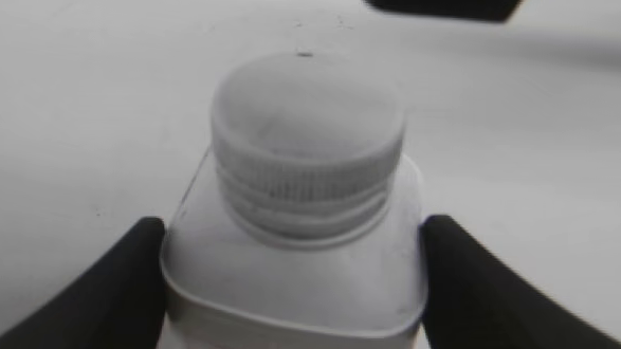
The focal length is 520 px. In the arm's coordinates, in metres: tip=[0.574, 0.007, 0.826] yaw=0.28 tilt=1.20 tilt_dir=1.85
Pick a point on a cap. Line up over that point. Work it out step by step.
Cap: at (309, 146)
Spot straight below the gripper: (294, 258)
Offset right in the image ≈ 0.002 m
Offset up in the image ≈ -0.001 m
Image right, in the arm's axes = (cos(yaw), sin(yaw)) = (cos(0.28), sin(0.28)) = (0.961, 0.276)
Image up, in the arm's axes = (-sin(yaw), cos(yaw)) = (-0.276, 0.961)
Move = offset right × image right + offset up × image up = 0.002 × (0.961, 0.276) + (-0.001) × (-0.276, 0.961) = (0.002, 0.000) m
Goal = tip + move = (0.574, 0.007) + (0.002, 0.000) = (0.576, 0.007) m
Length of the move = √(0.002² + 0.000²) = 0.002 m
Lined up already (within 0.02 m)? 0.002 < 0.02, so yes
